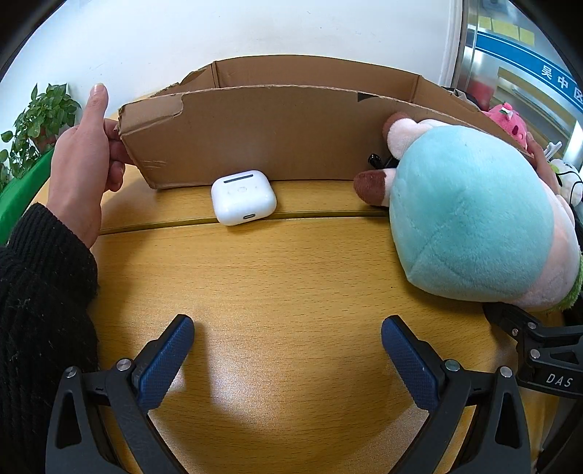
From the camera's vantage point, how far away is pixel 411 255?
10.1 centimetres

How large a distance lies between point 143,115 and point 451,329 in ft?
0.77

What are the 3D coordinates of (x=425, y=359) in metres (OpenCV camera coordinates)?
(0.051, 0.039, 0.063)

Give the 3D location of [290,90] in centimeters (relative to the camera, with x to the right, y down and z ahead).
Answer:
(0.2, -8.9, 10.0)

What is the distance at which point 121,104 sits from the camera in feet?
1.96

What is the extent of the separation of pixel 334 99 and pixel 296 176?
0.07 meters

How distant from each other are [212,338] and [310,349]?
2.00 inches

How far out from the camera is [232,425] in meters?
0.08

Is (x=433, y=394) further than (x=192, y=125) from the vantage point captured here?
No

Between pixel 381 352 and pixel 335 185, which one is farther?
pixel 335 185

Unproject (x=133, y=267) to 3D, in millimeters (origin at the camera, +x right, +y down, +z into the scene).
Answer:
(-109, 11, 131)

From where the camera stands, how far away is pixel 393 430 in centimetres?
7.5

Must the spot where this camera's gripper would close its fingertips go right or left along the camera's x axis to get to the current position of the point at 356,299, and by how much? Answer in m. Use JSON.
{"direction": "right", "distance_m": 0.039}

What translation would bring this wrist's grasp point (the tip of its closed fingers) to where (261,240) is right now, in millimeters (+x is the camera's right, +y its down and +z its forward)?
(-16, -42, 13)

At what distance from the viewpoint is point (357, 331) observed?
10.8cm

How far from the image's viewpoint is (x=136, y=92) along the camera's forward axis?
581mm

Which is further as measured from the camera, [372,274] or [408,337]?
[372,274]

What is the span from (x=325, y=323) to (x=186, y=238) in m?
0.11

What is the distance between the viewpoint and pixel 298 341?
10.6 centimetres

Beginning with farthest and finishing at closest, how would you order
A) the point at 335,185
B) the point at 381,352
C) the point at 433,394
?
1. the point at 335,185
2. the point at 381,352
3. the point at 433,394

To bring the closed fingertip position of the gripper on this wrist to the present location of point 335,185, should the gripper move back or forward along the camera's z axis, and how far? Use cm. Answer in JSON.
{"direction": "forward", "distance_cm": 3.8}

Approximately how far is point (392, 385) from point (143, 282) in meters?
0.16

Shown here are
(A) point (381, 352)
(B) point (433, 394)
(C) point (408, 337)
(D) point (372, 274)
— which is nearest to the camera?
(B) point (433, 394)

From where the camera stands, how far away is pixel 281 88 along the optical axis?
99 mm

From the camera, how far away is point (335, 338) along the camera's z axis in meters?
0.11

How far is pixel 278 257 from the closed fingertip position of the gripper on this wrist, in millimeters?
32

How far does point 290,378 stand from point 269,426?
2.7cm
